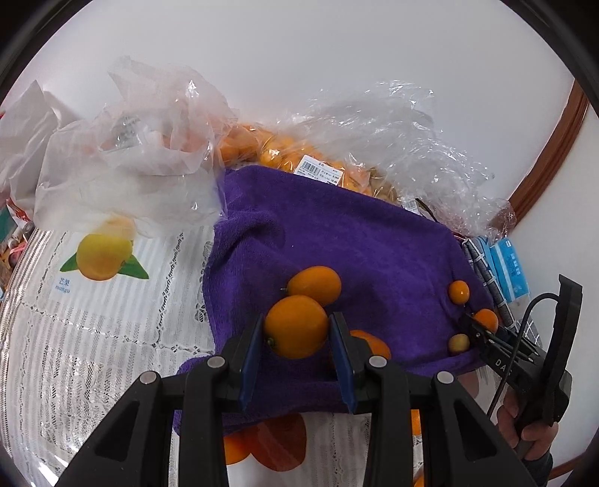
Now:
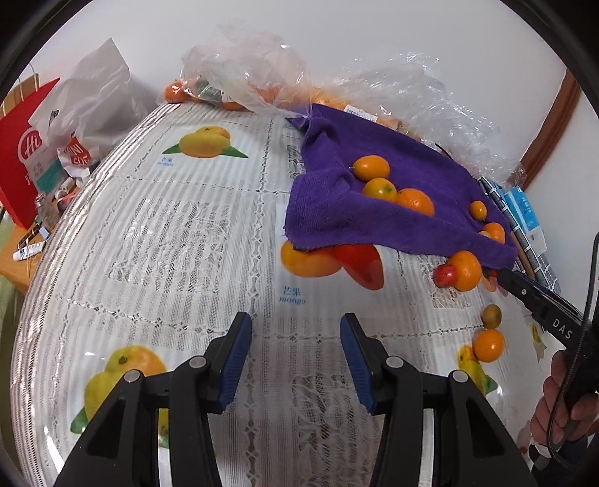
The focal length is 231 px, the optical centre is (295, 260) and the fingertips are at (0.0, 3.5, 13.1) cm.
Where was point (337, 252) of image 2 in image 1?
[247, 436]
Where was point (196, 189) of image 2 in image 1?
[90, 340]
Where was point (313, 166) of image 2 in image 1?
[216, 316]
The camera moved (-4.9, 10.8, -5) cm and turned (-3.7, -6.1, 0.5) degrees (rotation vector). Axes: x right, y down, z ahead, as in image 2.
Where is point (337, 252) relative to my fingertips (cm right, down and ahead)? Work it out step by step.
Same point in image 1: (247, 436)
Lens distortion: too large to triangulate
Depth by eye ≈ 17.1 cm
Right of the camera = (x − centre x) × depth ÷ focal length = (337 − 295) × 17.1 ÷ 231 = 3.1 cm
Down from the camera = (y − centre y) × depth ÷ focal length = (252 − 260) × 17.1 ÷ 231 = -0.6 cm
Offset = (right, down, depth) − fingertips = (3.1, -0.6, 17.1) − (0.0, 3.5, 13.1) = (3.1, -4.1, 4.0) cm
Between the fingers? no
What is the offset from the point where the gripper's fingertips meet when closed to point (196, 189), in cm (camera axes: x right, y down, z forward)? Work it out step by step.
Same point in image 1: (90, 340)
Lens distortion: too large to triangulate
Depth by eye ≈ 17.2 cm
Right of the camera ≈ -8.2 cm
Down from the camera ≈ -5.9 cm
Offset = (right, down, depth) − fingertips = (-8.2, -5.9, 17.2) − (0.0, 3.5, 13.1) = (-8.2, -9.4, 4.1) cm
Between the fingers? no
